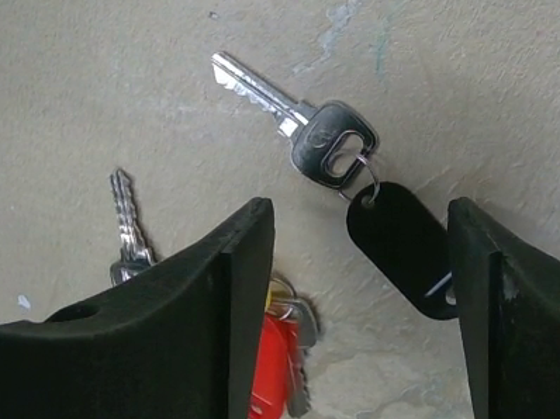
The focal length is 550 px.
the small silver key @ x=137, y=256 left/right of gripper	left
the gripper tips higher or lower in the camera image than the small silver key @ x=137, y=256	higher
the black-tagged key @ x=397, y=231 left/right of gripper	right
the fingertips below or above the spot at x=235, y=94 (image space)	below
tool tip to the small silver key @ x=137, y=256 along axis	0.3 inches
